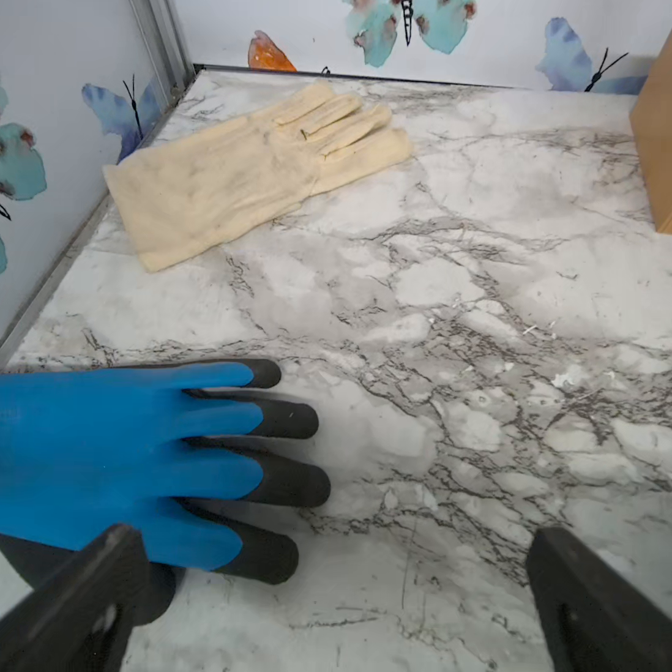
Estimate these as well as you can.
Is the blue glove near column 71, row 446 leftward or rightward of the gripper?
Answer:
left
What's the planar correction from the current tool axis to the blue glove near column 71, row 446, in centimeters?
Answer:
left by 12.9 centimeters and down by 5.9 centimeters
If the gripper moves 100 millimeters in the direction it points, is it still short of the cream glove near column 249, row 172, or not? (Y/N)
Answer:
Y
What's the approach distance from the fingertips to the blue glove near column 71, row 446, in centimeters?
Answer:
9.1 centimeters
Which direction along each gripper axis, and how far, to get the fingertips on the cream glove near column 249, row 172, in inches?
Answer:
left by 2.8 inches, up by 1.2 inches and forward by 11.6 inches
